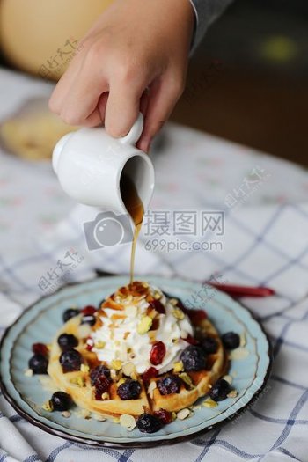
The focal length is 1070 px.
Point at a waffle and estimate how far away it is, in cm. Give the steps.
Location: (148, 386)
Edge pixels: (47, 369), (218, 377)
Span in the image = sqrt((218 - 47)^2 + (377 - 369)^2) = 171 px
Real span: about 13.5 cm
Depth = focal length * real span / span in the image = 1070 * 13.5 / 171 = 84.5 cm
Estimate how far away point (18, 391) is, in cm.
83.8
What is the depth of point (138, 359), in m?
0.85
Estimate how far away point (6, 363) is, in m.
0.87
